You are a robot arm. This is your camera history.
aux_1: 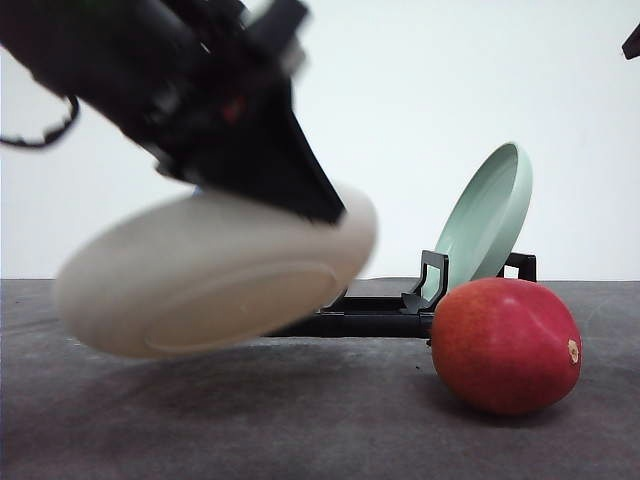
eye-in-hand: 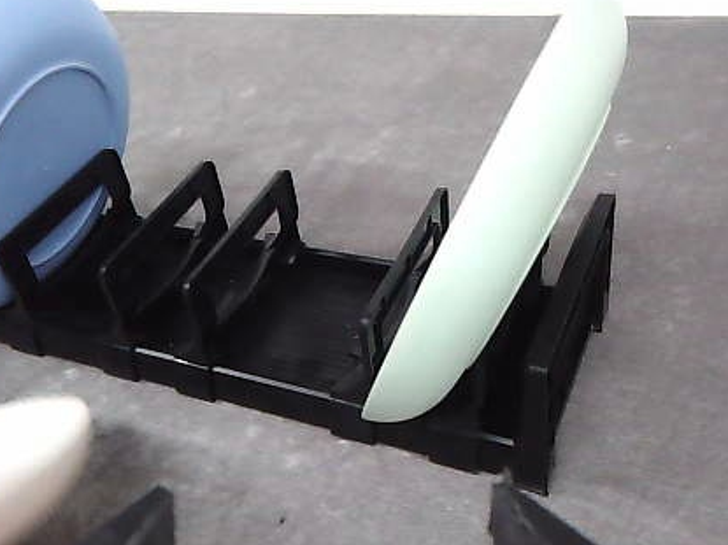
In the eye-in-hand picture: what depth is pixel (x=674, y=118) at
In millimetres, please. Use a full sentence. In camera coordinates, pixel (x=674, y=118) has a depth of 564 millimetres.
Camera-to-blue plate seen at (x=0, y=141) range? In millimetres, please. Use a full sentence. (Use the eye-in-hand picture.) Relative to the camera, the blue plate seen at (x=0, y=141) sits at a depth of 403 millimetres.
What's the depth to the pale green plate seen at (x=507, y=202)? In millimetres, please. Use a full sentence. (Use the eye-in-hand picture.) The distance between the lens and the pale green plate seen at (x=507, y=202) is 248 millimetres.
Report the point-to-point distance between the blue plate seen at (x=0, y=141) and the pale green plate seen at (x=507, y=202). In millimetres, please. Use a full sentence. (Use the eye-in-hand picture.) The Euclidean distance from the blue plate seen at (x=0, y=141) to the pale green plate seen at (x=507, y=202) measures 281 millimetres.
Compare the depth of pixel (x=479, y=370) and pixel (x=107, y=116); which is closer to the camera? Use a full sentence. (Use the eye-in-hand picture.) In the comparison between pixel (x=479, y=370) and pixel (x=107, y=116), the closer to the camera is pixel (x=479, y=370).
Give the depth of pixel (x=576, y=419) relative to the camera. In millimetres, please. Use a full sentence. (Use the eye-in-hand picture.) From where the picture was taken, pixel (x=576, y=419) is about 377 millimetres away.
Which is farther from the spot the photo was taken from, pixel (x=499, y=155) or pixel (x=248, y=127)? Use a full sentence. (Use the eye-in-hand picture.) Of the two, pixel (x=499, y=155) and pixel (x=248, y=127), the farther is pixel (x=248, y=127).
